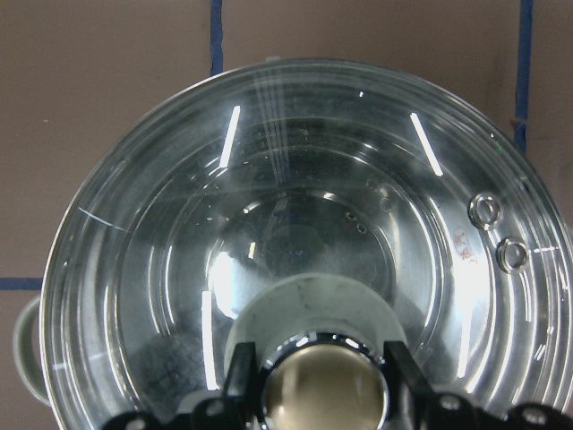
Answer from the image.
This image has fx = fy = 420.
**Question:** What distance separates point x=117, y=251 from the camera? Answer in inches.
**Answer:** Depth: 8.7 inches.

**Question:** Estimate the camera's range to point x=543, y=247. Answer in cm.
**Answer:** 21.0 centimetres, roughly.

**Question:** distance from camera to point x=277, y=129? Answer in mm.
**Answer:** Somewhere near 236 millimetres.

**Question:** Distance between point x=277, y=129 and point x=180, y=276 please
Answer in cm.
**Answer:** Estimated: 11.9 centimetres.

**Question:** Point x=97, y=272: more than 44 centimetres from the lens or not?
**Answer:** no

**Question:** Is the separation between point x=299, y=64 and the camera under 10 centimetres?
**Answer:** no

